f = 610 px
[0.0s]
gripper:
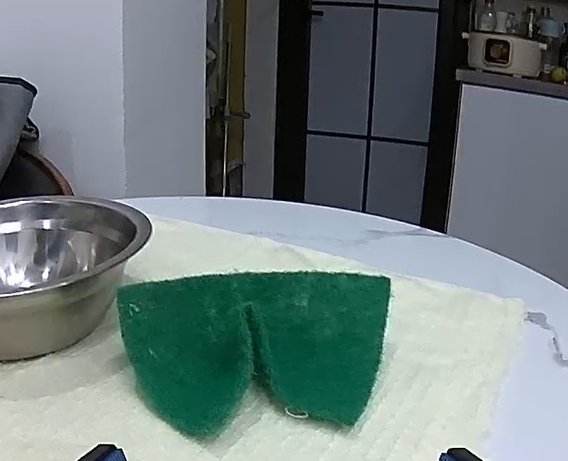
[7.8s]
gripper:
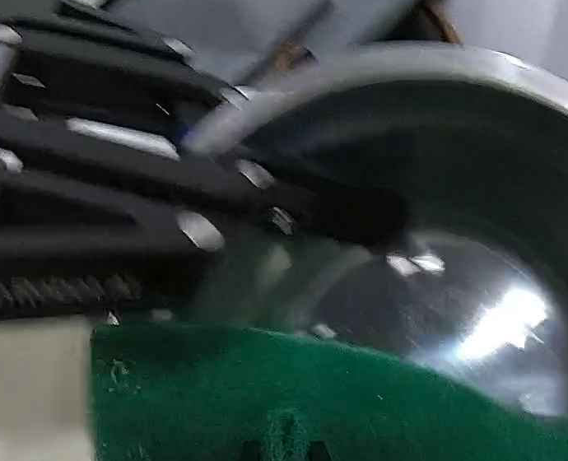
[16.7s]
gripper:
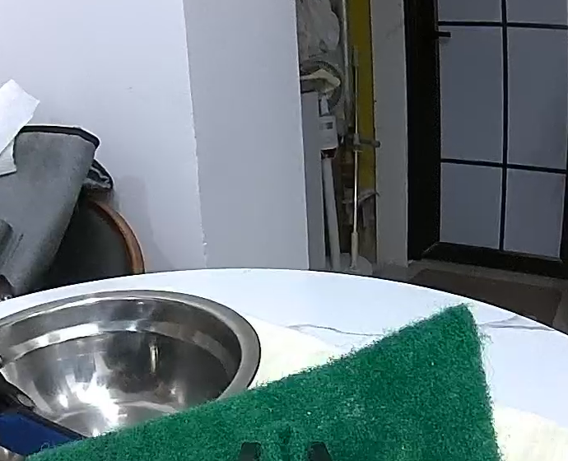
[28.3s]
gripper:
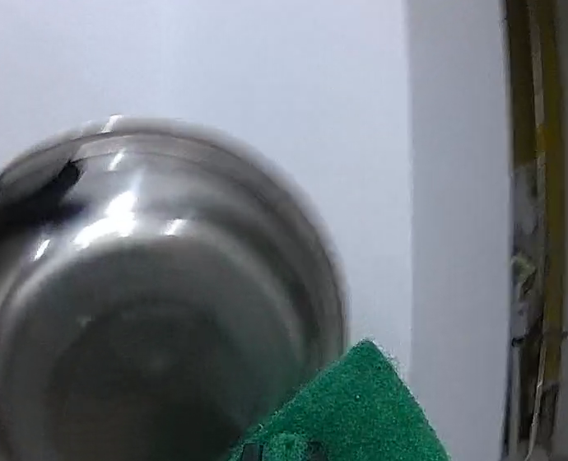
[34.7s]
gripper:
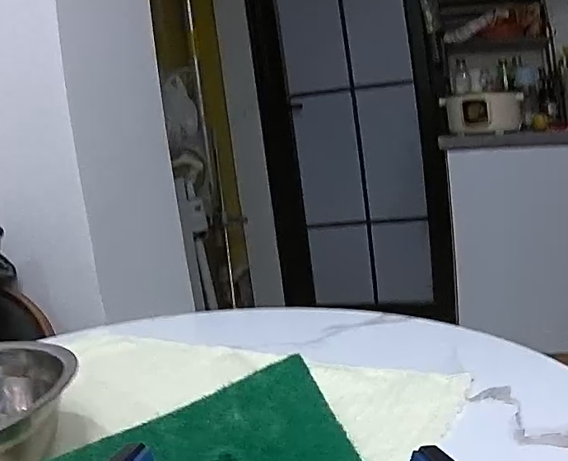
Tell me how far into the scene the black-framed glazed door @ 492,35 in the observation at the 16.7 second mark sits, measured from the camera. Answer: 204.3 cm.
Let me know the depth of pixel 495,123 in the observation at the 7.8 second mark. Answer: Roughly 12.5 cm from the viewpoint.
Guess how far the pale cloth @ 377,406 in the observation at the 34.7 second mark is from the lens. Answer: It's 32.1 cm away.
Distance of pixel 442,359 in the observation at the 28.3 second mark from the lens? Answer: The depth is 73.0 cm.
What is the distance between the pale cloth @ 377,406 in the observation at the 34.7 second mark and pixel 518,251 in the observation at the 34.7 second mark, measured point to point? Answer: I'd say 153.1 cm.
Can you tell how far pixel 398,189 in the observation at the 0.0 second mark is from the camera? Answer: That's 239.9 cm.
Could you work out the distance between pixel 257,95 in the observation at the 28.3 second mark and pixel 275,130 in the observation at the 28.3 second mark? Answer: 6.4 cm or so.
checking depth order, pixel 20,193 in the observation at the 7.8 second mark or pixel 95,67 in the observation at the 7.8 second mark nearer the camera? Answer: Closer: pixel 20,193 in the observation at the 7.8 second mark
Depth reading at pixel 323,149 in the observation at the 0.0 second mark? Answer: It's 244.7 cm away.
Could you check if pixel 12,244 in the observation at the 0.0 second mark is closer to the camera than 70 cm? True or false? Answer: true
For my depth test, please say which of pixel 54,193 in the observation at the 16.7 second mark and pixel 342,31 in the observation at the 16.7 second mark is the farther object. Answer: Pixel 342,31 in the observation at the 16.7 second mark is deeper.
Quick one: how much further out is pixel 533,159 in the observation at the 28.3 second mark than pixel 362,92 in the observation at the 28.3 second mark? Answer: I'd say 137.0 cm.
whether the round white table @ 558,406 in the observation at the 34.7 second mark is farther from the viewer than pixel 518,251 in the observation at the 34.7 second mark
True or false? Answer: false
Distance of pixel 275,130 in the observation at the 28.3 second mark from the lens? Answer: About 80.7 cm from the camera.
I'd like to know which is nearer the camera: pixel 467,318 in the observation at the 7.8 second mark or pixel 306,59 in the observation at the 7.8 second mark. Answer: I'd say pixel 467,318 in the observation at the 7.8 second mark.
